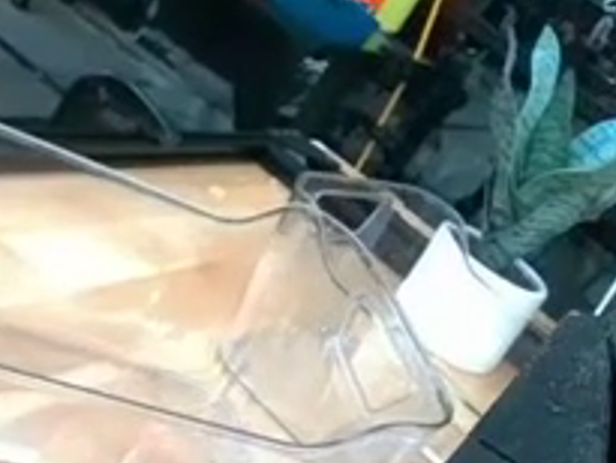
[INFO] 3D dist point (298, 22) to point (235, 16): 43 centimeters
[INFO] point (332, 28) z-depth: 214 centimeters
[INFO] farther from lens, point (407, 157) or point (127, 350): Point (407, 157)
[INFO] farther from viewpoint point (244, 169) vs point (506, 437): Point (244, 169)
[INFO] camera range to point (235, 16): 250 centimeters
